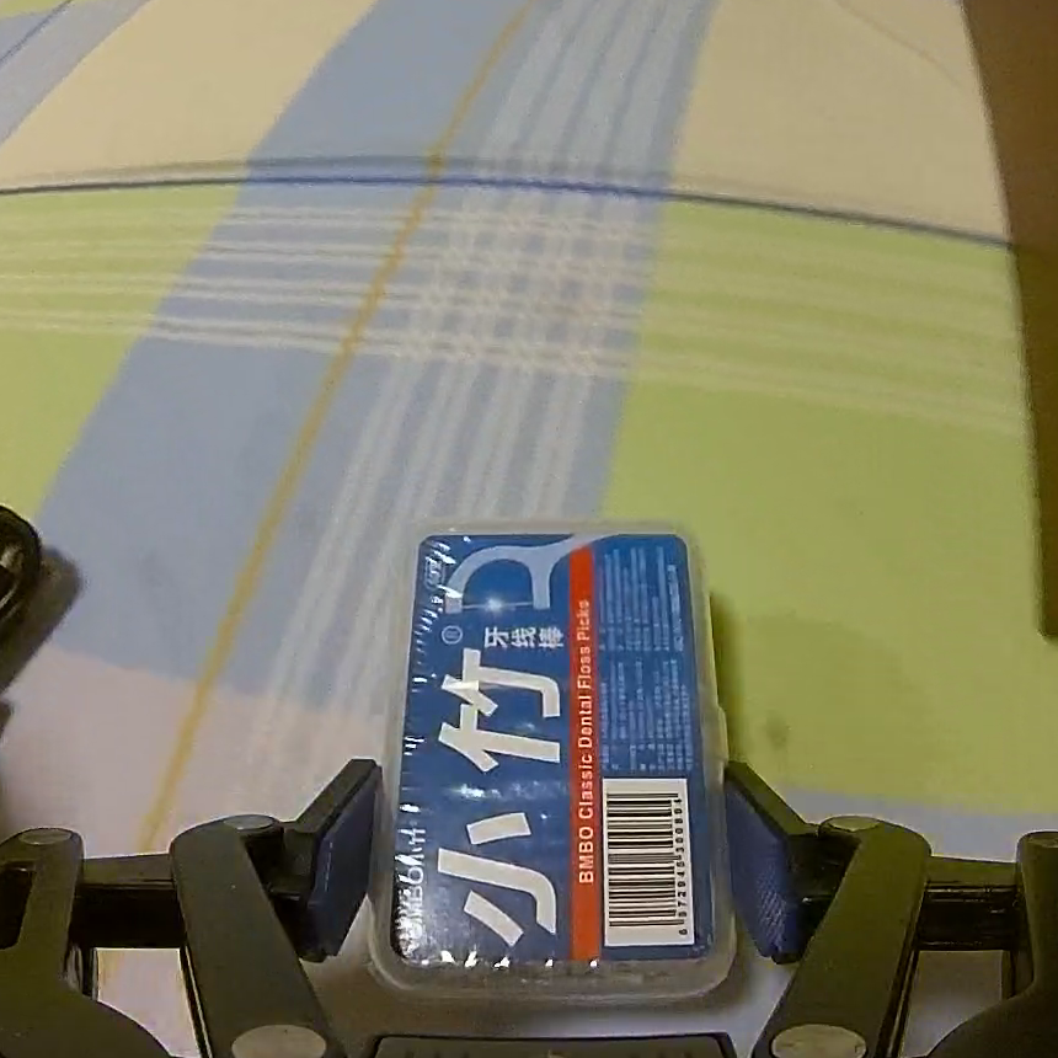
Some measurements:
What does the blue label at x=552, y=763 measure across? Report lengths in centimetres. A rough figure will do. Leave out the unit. 4
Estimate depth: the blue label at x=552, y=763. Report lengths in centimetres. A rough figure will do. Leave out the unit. 13
